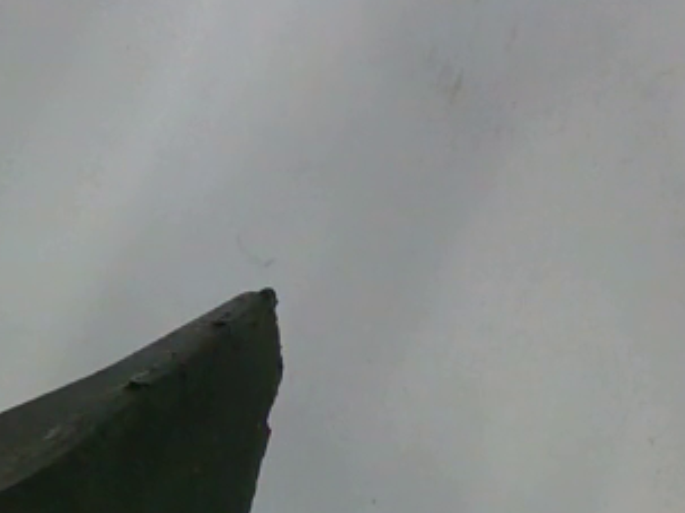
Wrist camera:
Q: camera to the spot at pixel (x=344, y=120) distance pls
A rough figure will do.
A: 37 centimetres, roughly.
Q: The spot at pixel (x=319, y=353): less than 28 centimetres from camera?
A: No
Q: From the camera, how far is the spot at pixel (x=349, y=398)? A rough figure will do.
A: The camera is 36 centimetres from the spot at pixel (x=349, y=398).
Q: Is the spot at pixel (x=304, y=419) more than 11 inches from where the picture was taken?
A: Yes
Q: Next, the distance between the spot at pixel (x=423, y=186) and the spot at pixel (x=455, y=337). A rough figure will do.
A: About 6 centimetres apart.
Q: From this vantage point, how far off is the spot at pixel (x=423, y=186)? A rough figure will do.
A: 36 centimetres from the camera.
